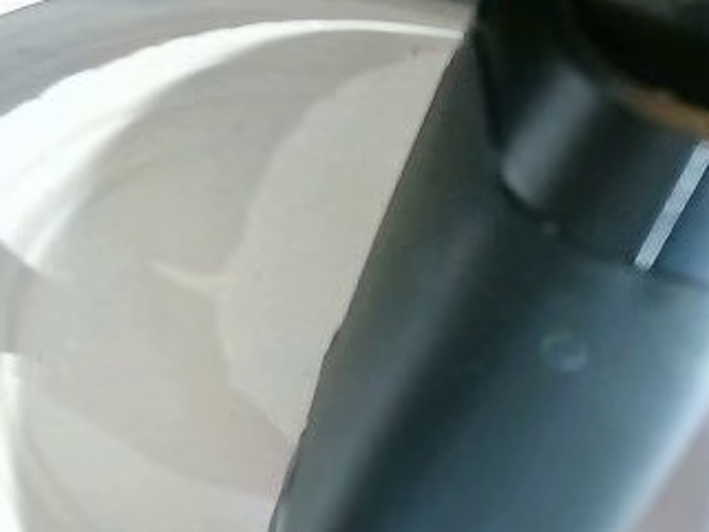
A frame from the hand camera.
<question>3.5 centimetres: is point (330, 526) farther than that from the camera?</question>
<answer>Yes</answer>
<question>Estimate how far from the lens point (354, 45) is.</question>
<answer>Point (354, 45) has a depth from the camera of 10.8 centimetres.</answer>
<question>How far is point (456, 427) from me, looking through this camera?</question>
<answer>Point (456, 427) has a depth from the camera of 6.2 centimetres.</answer>
